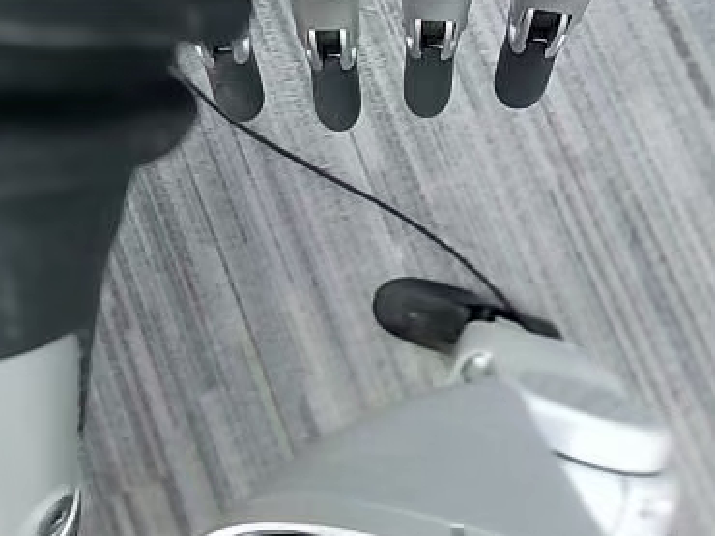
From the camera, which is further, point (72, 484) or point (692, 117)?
point (692, 117)

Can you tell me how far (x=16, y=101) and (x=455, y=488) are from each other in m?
0.157

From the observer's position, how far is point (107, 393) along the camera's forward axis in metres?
0.666

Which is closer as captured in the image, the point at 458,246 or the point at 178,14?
the point at 178,14

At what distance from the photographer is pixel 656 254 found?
0.604 m

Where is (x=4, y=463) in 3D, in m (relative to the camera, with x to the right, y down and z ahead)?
(-0.041, 0.023, 0.069)

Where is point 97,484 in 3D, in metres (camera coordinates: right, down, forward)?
(-0.287, 0.238, 0.661)

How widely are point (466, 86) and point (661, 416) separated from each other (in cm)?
36.8

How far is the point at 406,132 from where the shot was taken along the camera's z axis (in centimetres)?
64.0

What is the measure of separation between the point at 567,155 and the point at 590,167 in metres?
0.024

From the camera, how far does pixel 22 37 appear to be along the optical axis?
0.145ft

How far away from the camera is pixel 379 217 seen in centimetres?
63.9

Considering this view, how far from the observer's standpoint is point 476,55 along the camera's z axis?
636mm

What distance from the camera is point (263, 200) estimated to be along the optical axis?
0.657 meters

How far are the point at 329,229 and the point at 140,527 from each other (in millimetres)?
379

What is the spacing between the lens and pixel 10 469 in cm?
7.1

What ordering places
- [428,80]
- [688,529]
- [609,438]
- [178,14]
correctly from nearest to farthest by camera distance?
[178,14] < [428,80] < [609,438] < [688,529]

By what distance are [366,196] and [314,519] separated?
0.510 m

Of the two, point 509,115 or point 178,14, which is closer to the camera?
point 178,14

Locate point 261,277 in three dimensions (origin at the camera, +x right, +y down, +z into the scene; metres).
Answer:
(-0.104, 0.010, 0.652)

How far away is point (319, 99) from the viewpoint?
194mm

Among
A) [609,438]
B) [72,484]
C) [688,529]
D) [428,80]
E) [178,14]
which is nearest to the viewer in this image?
[178,14]
